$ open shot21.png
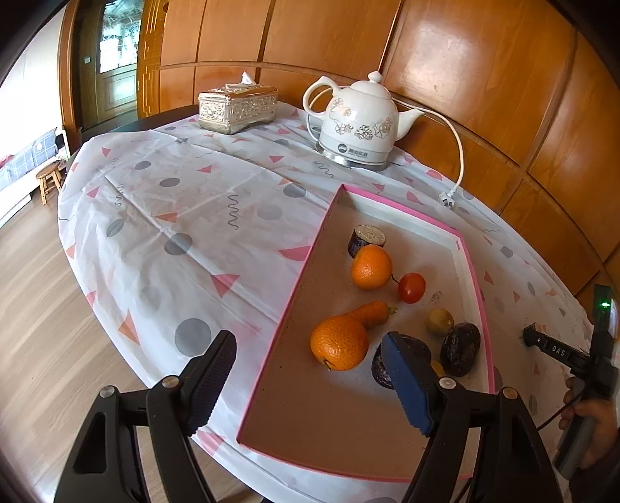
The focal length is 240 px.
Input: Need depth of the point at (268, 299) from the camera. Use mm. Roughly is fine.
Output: 197 millimeters
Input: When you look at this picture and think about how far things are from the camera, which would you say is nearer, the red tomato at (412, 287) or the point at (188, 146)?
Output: The red tomato at (412, 287)
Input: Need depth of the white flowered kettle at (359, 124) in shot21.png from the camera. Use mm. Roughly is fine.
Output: 355 millimeters
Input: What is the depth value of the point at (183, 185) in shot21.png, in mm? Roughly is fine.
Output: 288 millimeters
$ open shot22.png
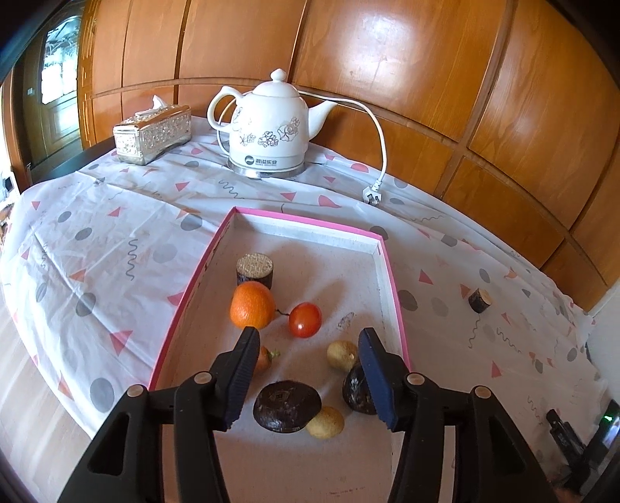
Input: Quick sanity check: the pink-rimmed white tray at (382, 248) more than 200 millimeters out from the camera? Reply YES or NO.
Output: YES
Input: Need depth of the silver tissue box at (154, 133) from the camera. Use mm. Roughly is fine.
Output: 363 millimeters
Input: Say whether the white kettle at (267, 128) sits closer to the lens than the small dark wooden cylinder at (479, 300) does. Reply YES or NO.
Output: NO
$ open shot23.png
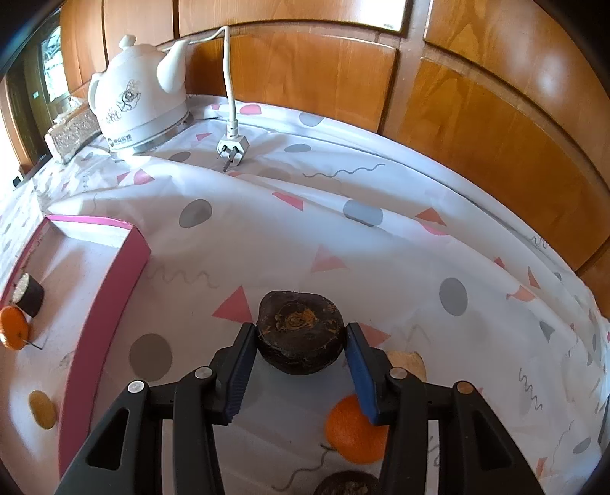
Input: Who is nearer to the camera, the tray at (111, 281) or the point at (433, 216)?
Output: The tray at (111, 281)
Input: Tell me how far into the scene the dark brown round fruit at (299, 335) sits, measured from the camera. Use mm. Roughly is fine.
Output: 104 millimeters
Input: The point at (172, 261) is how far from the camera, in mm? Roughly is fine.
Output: 155 millimeters
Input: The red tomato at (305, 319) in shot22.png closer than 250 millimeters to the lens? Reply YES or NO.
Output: YES
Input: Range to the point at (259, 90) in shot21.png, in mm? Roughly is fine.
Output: 429 millimeters
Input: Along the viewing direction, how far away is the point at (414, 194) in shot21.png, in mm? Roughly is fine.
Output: 354 millimeters
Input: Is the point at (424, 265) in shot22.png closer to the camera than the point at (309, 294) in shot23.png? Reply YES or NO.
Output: NO
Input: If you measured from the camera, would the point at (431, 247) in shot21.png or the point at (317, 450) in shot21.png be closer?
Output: The point at (317, 450) in shot21.png
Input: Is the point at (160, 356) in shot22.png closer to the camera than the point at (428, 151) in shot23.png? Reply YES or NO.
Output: YES
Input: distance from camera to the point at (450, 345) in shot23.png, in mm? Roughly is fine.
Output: 136 millimeters
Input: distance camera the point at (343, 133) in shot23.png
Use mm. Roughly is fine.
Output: 241 millimeters
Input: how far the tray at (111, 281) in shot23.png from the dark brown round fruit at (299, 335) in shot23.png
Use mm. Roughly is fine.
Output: 122 millimeters
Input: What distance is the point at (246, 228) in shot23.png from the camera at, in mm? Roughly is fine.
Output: 174 millimeters
